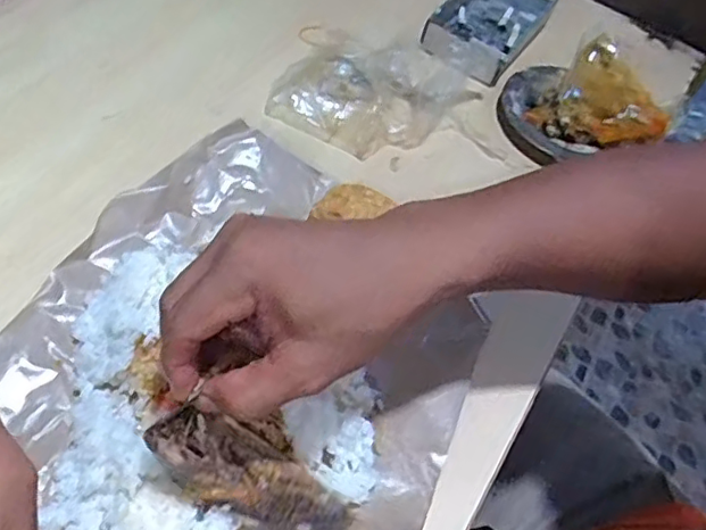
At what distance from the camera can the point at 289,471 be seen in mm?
355

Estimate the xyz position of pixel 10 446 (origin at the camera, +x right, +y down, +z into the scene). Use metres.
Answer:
(-0.136, 0.072, 0.254)

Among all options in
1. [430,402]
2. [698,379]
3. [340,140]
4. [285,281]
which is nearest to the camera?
[285,281]

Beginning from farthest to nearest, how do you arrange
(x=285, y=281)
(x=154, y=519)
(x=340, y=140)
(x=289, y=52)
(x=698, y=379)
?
1. (x=698, y=379)
2. (x=289, y=52)
3. (x=340, y=140)
4. (x=154, y=519)
5. (x=285, y=281)

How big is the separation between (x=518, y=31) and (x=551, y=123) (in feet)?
0.463

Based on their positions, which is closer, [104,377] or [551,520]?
[104,377]

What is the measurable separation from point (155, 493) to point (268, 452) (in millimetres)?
63

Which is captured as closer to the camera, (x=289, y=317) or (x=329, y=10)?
(x=289, y=317)

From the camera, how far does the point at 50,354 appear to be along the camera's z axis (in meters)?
0.386

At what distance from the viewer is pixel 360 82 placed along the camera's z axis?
22.41 inches

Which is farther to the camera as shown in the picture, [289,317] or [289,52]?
[289,52]

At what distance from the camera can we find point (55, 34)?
1.862ft

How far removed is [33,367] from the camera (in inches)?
14.93

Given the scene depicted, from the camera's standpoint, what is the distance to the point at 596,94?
58.9 cm

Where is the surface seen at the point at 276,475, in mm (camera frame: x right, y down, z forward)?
(-41, 111, 348)

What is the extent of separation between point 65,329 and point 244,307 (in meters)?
0.173

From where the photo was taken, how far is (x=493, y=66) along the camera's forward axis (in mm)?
623

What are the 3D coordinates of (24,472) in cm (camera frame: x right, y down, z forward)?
(-13.2, 8.3, 25.6)

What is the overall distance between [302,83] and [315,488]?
13.16 inches

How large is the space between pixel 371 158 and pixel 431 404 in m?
0.215

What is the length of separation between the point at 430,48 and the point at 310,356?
1.332 ft

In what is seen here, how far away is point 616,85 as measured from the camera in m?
0.599

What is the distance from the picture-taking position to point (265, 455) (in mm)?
357
